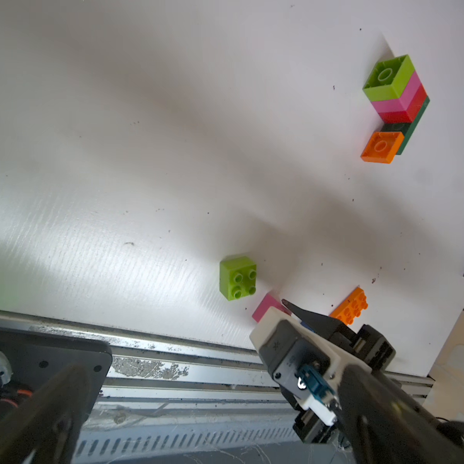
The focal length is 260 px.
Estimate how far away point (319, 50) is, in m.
0.240
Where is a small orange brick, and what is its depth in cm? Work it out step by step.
Position in the image: (383, 144)
Edges: (375, 162), (390, 132)
Apparent size = √((390 − 375)² + (162 − 132)²) = 34 px
Physical size ≈ 3.7 cm
Distance from the camera = focal length × physical size ÷ apparent size = 260 × 3.7 ÷ 34 = 28.3 cm
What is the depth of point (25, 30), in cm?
15.0
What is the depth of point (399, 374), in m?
0.535
